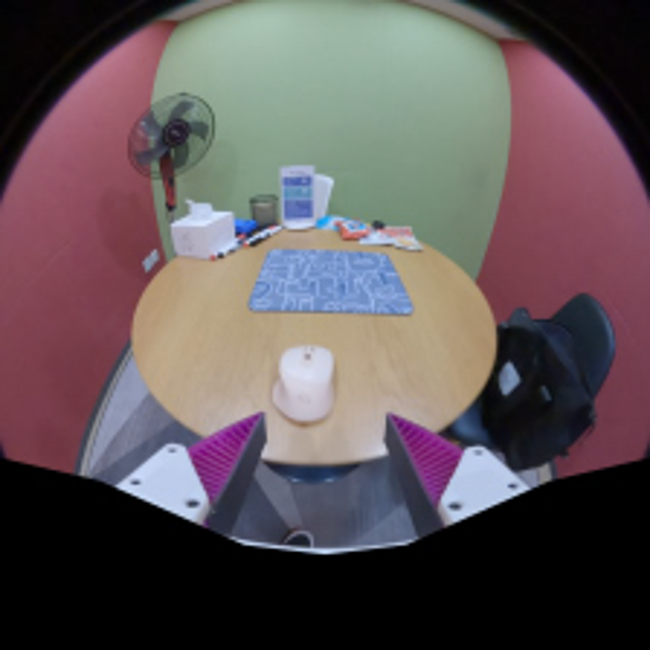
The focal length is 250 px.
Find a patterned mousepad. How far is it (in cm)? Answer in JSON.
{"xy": [288, 280], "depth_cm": 50.6}
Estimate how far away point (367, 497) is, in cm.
79.3
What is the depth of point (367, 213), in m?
1.470
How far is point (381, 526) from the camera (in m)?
0.694
